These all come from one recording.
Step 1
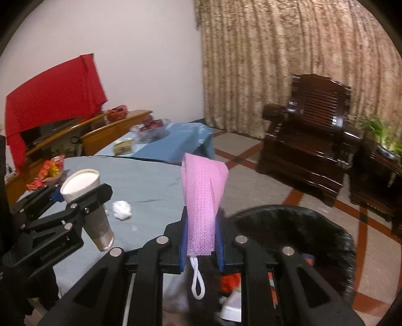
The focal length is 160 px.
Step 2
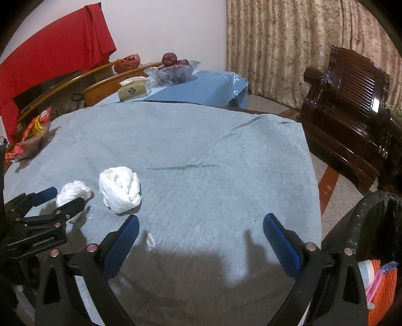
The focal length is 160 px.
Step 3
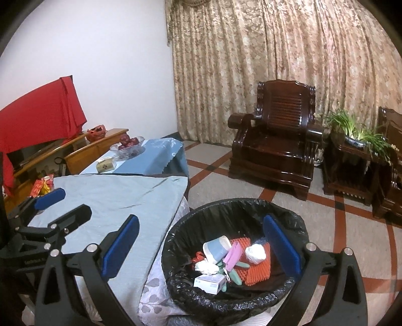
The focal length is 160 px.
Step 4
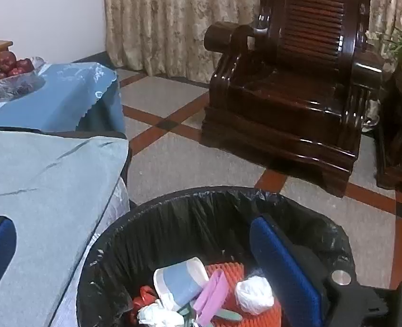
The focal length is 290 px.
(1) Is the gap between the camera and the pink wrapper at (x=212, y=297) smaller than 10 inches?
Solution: no
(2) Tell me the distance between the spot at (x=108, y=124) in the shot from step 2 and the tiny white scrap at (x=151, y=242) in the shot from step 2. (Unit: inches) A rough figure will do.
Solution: about 14 inches
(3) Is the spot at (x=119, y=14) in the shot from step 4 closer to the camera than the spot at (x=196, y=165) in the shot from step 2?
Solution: no
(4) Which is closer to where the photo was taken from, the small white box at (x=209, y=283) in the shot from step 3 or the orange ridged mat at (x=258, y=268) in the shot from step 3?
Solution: the small white box
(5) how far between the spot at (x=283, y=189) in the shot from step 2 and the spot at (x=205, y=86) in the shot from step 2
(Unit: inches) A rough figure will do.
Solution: about 21 inches
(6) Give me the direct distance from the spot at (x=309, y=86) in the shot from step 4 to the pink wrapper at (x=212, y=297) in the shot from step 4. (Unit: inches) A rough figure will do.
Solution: about 51 inches
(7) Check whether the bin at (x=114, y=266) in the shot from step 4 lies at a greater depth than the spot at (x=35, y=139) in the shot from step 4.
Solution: no
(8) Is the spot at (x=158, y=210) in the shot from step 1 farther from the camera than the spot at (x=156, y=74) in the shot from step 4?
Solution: no
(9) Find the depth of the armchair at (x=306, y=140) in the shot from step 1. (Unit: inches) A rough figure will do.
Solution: about 45 inches
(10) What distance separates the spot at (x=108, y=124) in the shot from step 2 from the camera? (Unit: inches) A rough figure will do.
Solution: about 14 inches
